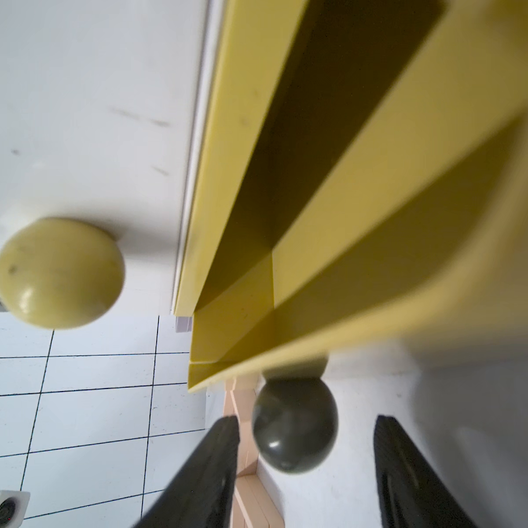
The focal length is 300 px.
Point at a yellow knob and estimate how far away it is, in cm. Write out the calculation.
Location: (60, 261)
Edge pixels: (59, 218), (59, 328)
Size in the image = 328 - 218 = 110 px
Real size ≈ 2.6 cm
Depth = focal length × real size / size in the image = 300 × 2.6 / 110 = 7.1 cm
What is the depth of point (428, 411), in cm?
9.5
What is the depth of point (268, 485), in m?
0.22
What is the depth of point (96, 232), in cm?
8.0
